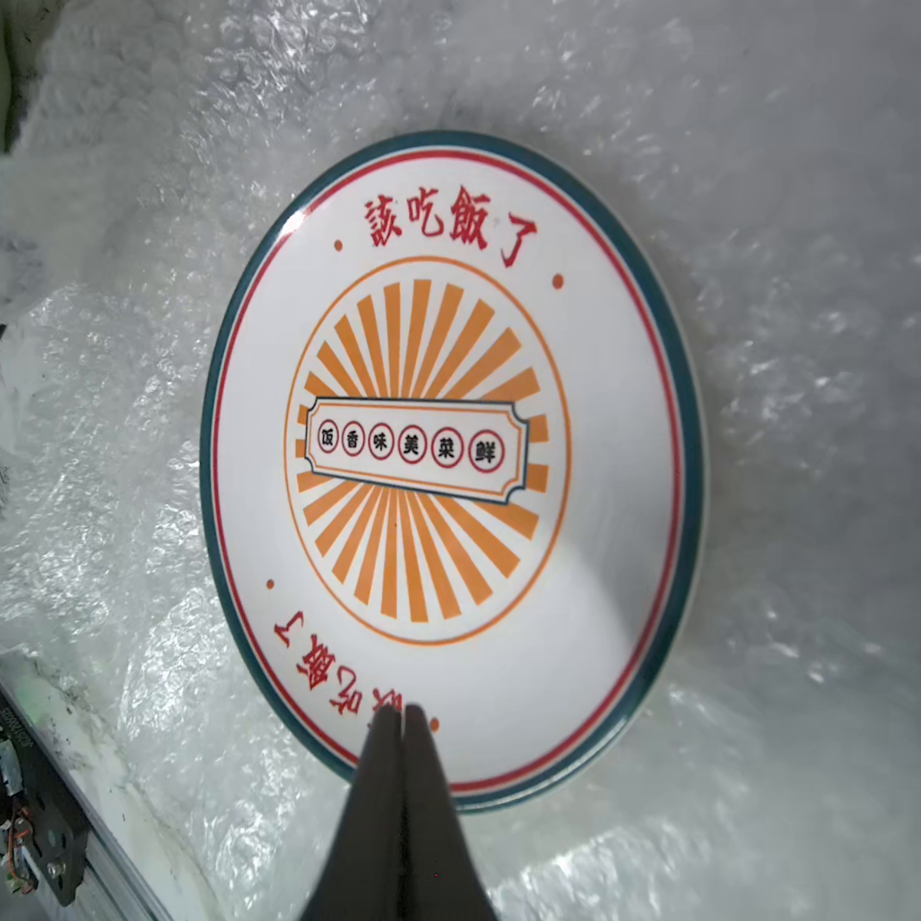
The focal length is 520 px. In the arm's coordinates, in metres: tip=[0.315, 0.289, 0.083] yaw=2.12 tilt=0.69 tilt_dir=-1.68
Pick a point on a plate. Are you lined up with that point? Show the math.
Plate: pixel (454, 471)
Where the gripper would land if lowered straight down: (525, 630)
Gap right in the image ≈ -0.024 m
Gap up in the image ≈ 0.041 m
Image right, in the arm's axes = (cos(yaw), sin(yaw)) = (cos(2.12), sin(2.12)) = (-0.522, 0.853)
Image up, in the arm's axes = (-sin(yaw), cos(yaw)) = (-0.853, -0.522)
Move = gap right × image right + gap up × image up = -0.024 × (-0.522, 0.853) + 0.041 × (-0.853, -0.522) = (-0.022, -0.042) m
New position = tip + move = (0.315, 0.289) + (-0.022, -0.042) = (0.293, 0.247) m
Length of the move = √((-0.022)² + (-0.042)²) = 0.047 m
Lined up (within 0.02 m)? 0.047 ≥ 0.02, so no
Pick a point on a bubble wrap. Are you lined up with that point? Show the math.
Bubble wrap: pixel (884, 174)
Where the gripper would land if lowered straight down: (525, 630)
Gap right in the image ≈ 0.072 m
Gap up in the image ≈ 0.102 m
Image right, in the arm's axes = (cos(yaw), sin(yaw)) = (cos(2.12), sin(2.12)) = (-0.522, 0.853)
Image up, in the arm's axes = (-sin(yaw), cos(yaw)) = (-0.853, -0.522)
Move = gap right × image right + gap up × image up = 0.072 × (-0.522, 0.853) + 0.102 × (-0.853, -0.522) = (-0.125, 0.008) m
New position = tip + move = (0.315, 0.289) + (-0.125, 0.008) = (0.190, 0.297) m
Length of the move = √((-0.125)² + 0.008²) = 0.125 m
Lined up (within 0.02 m)? 0.125 ≥ 0.02, so no
